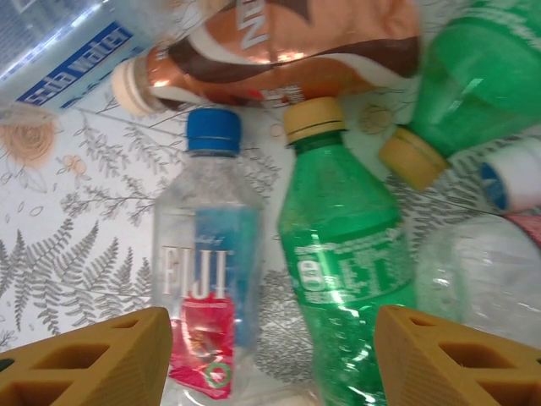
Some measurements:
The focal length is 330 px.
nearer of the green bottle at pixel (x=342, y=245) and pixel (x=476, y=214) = green bottle at pixel (x=342, y=245)
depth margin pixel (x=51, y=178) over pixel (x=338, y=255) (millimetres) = 94
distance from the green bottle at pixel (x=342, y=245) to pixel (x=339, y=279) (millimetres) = 15
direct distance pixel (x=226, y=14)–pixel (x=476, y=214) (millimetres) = 169
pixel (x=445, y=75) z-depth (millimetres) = 145
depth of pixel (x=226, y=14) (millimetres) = 154
